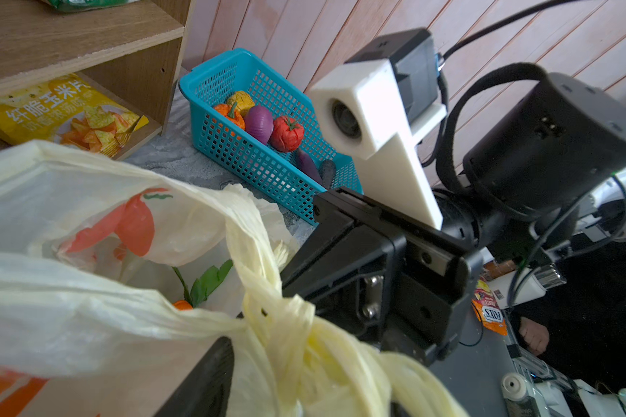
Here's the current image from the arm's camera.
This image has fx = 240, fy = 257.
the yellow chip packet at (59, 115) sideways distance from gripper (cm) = left 28.8
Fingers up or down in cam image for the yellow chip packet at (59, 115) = up
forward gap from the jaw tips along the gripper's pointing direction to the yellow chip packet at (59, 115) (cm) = 24.5
